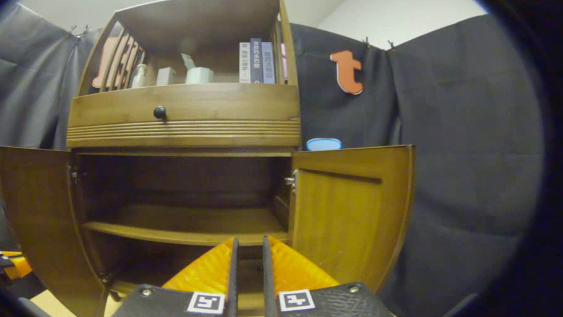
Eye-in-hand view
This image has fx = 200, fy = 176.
**Is distance camera to pixel column 297, row 169 smaller than 0.2 m? Return a boolean.**
false

**Ranking pixel column 223, row 197 and pixel column 347, row 240 by distance from the camera, which comes out farther?**
Pixel column 223, row 197 lies farther out.

**What depth does the camera see pixel column 370, row 180 at? Round it.**
0.18 m, roughly.

**Tell me how far it is between pixel column 200, row 119 and pixel column 297, row 169. Round it.**
Around 0.20 m, point to point.

**How much more remote from the camera is pixel column 162, row 38 than pixel column 200, row 119? Round it.**
0.23 m behind.

**How far does the camera sit from pixel column 272, row 93? Round it.**
Its depth is about 0.37 m.

